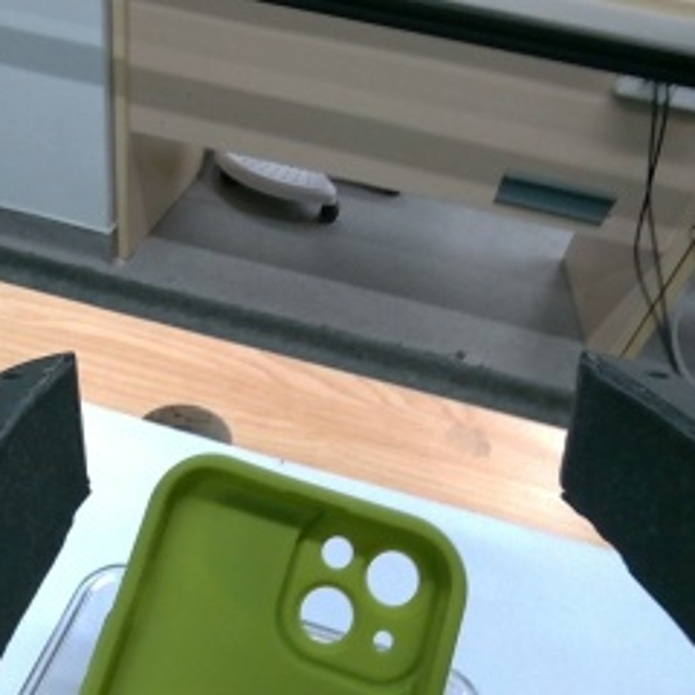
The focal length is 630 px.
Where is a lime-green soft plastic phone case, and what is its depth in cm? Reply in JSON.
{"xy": [253, 542], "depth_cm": 15.3}
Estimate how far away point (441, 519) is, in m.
0.28
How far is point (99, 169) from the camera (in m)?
1.40
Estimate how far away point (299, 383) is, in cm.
36.5
